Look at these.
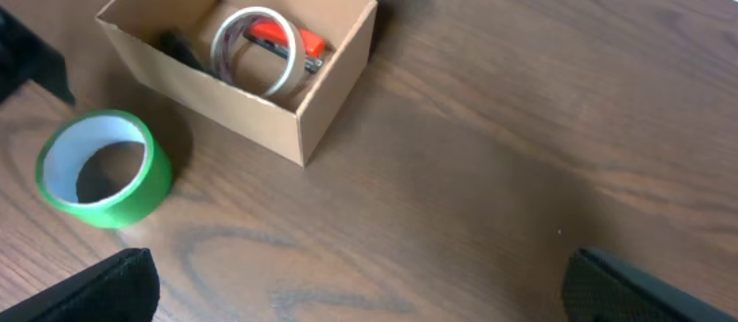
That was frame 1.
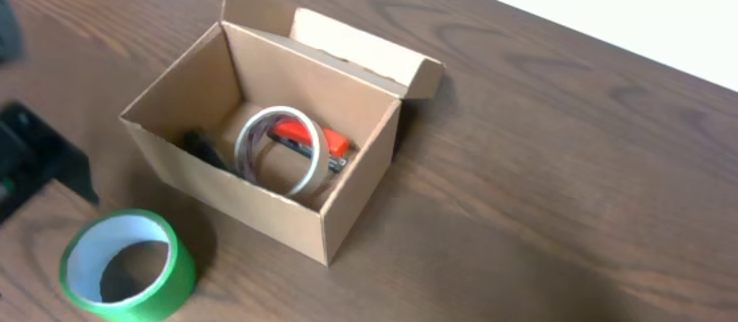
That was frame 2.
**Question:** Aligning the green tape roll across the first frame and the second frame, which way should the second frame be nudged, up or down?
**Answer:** up

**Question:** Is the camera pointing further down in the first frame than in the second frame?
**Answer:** yes

